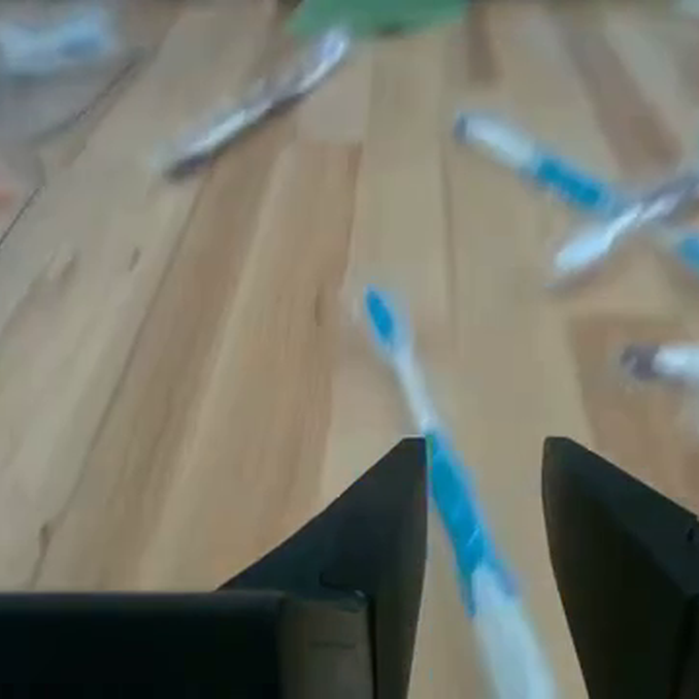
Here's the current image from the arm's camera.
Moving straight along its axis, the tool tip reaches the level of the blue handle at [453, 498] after 0.06 metres.
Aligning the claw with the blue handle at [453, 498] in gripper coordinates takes 0.01 metres left and 0.05 metres down.
